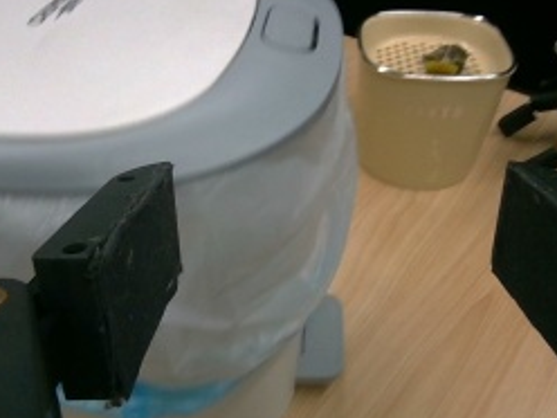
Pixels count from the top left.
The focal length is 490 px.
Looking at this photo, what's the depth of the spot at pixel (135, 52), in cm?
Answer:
17.9 cm
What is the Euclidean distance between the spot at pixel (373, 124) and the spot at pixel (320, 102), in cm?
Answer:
31.4 cm
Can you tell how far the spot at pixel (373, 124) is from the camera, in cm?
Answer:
46.2 cm
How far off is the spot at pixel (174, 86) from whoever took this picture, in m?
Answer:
0.160 m
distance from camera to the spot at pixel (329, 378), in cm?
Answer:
32.0 cm
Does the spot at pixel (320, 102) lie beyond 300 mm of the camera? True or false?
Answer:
False
